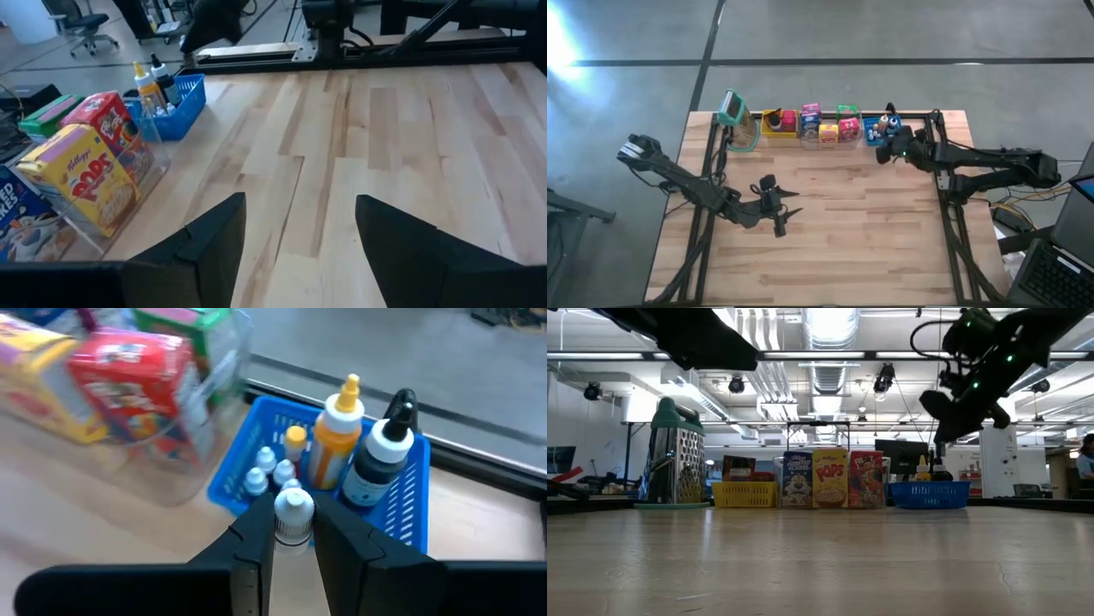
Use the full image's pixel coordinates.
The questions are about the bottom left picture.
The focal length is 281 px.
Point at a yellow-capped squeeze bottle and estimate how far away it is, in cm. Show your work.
Pixel: (333, 439)
Edge pixels: (316, 422), (357, 441)
Size in the image = sqrt((357 - 316)**2 + (441 - 422)**2) = 45 px
True size ~ 3.3 cm
Distance = focal length * true size / size in the image = 281 * 3.3 / 45 = 20.6 cm
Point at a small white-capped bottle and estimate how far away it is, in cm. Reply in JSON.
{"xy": [292, 513], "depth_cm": 9.4}
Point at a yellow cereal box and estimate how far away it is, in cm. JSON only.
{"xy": [38, 359], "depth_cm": 17.8}
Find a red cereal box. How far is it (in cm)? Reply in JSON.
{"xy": [138, 371], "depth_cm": 17.8}
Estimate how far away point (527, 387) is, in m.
1.594
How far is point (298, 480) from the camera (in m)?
0.261
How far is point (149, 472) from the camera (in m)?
0.276
